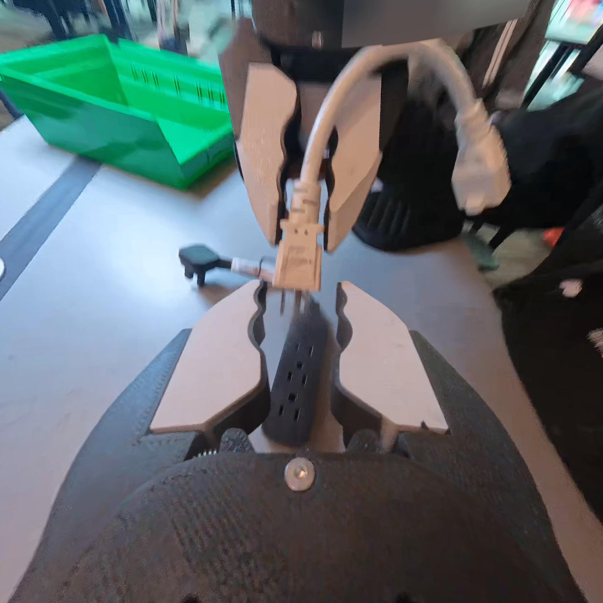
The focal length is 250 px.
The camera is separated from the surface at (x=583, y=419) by 221 millimeters.
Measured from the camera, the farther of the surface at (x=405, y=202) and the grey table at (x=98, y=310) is the surface at (x=405, y=202).
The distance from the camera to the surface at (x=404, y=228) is 359 millimeters.
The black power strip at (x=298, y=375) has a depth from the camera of 222 millimeters.
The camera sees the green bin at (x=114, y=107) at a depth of 308 millimeters.
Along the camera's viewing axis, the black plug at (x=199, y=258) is 263 millimeters out.
